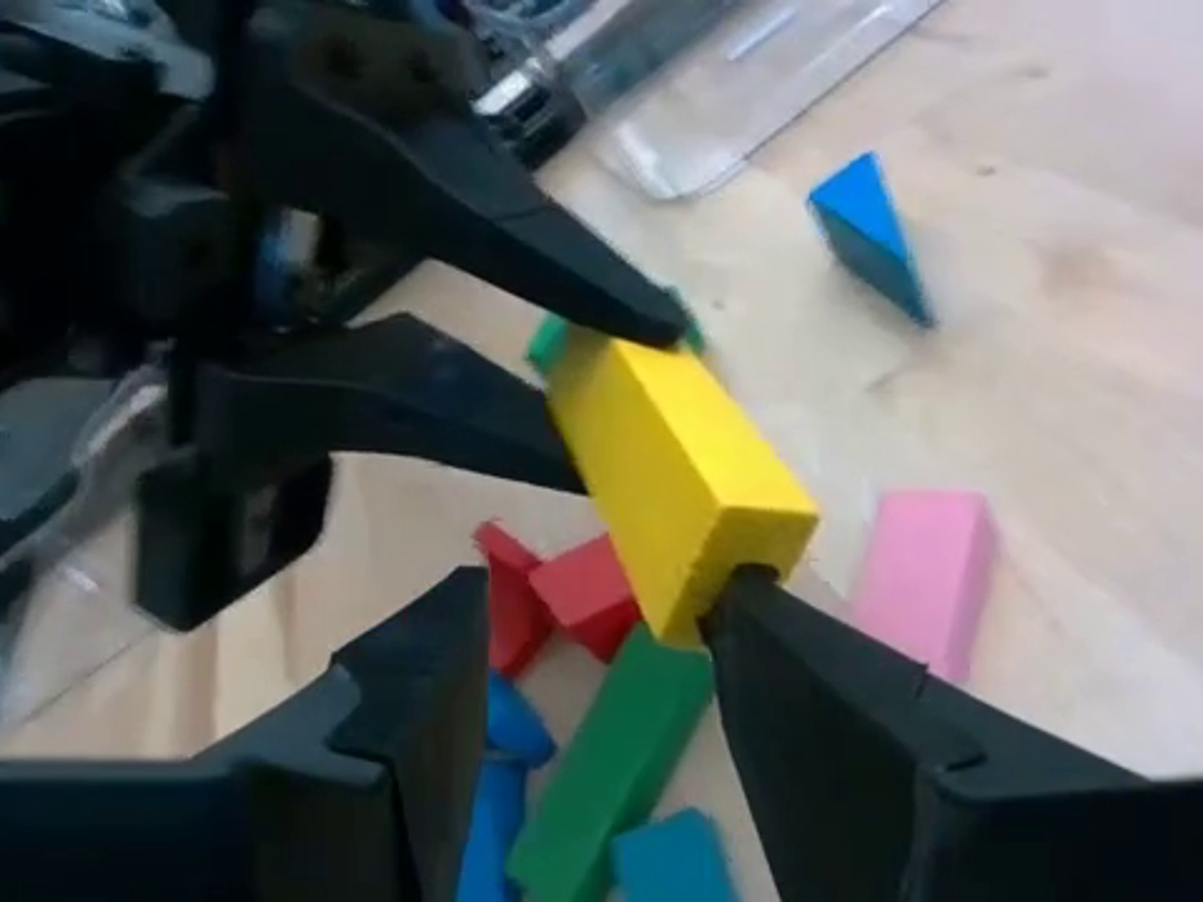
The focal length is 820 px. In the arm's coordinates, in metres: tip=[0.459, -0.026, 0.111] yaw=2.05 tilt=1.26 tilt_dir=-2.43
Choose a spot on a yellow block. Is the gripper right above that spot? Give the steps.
Yellow block: at (705, 504)
Where the gripper would land: (628, 605)
Offset right in the picture ≈ 0.017 m
Offset up in the picture ≈ 0.002 m
Picture right, in the arm's axes = (cos(yaw), sin(yaw)) = (cos(2.05), sin(2.05)) = (-0.461, 0.887)
Picture up, in the arm's axes = (-sin(yaw), cos(yaw)) = (-0.887, -0.461)
Move = offset right × picture right + offset up × picture up = 0.017 × (-0.461, 0.887) + 0.002 × (-0.887, -0.461) = (-0.010, 0.014) m
Goal = tip + move = (0.459, -0.026) + (-0.010, 0.014) = (0.449, -0.012) m
Distance to move = √((-0.010)² + 0.014²) = 0.017 m
Lined up (within 0.02 m)? 0.017 < 0.02, so yes
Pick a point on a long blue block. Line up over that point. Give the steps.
Long blue block: at (515, 727)
Where the gripper would land: (628, 605)
Offset right in the picture ≈ -0.085 m
Offset up in the picture ≈ 0.046 m (measured parallel to the ground, though from here the point appears below the landing spot)
Picture right, in the arm's axes = (cos(yaw), sin(yaw)) = (cos(2.05), sin(2.05)) = (-0.461, 0.887)
Picture up, in the arm's axes = (-sin(yaw), cos(yaw)) = (-0.887, -0.461)
Move = offset right × picture right + offset up × picture up = -0.085 × (-0.461, 0.887) + 0.046 × (-0.887, -0.461) = (-0.002, -0.097) m
Goal = tip + move = (0.459, -0.026) + (-0.002, -0.097) = (0.457, -0.123) m
Distance to move = √((-0.002)² + (-0.097)²) = 0.097 m
Lined up to begin with (within 0.02 m)? 0.097 ≥ 0.02, so no
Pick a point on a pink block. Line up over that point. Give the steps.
Pink block: at (933, 547)
Where the gripper would land: (628, 605)
Offset right in the picture ≈ 0.032 m
Offset up in the picture ≈ 0.060 m
Picture right, in the arm's axes = (cos(yaw), sin(yaw)) = (cos(2.05), sin(2.05)) = (-0.461, 0.887)
Picture up, in the arm's axes = (-sin(yaw), cos(yaw)) = (-0.887, -0.461)
Move = offset right × picture right + offset up × picture up = 0.032 × (-0.461, 0.887) + 0.060 × (-0.887, -0.461) = (-0.068, 0.001) m
Goal = tip + move = (0.459, -0.026) + (-0.068, 0.001) = (0.391, -0.025) m
Distance to move = √((-0.068)² + 0.001²) = 0.068 m
Lined up to begin with (within 0.02 m)? 0.068 ≥ 0.02, so no
